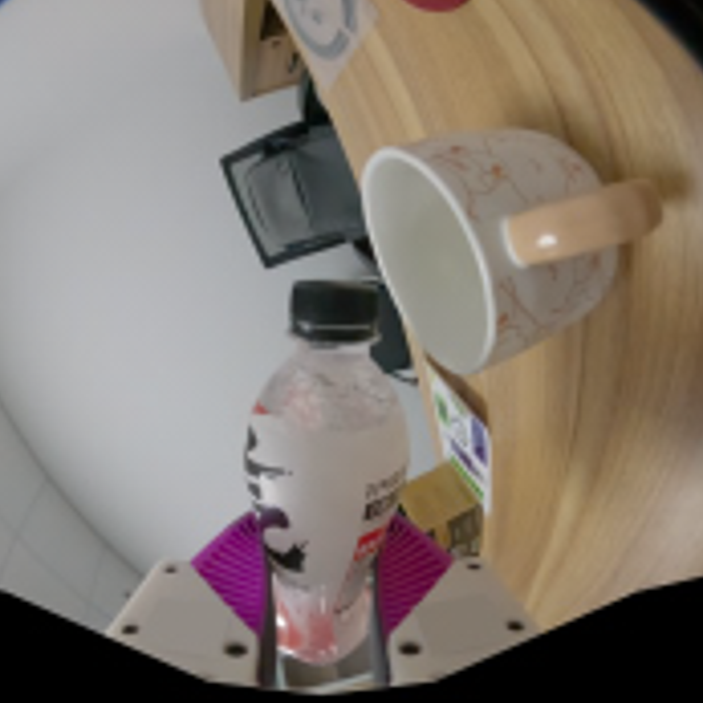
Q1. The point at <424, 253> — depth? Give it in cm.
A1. 16

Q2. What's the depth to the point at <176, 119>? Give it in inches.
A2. 43

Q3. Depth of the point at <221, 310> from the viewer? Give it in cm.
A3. 143

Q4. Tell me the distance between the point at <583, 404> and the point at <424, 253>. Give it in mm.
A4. 130

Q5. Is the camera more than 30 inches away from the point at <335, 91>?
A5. no

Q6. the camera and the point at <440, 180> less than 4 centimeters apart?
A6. no

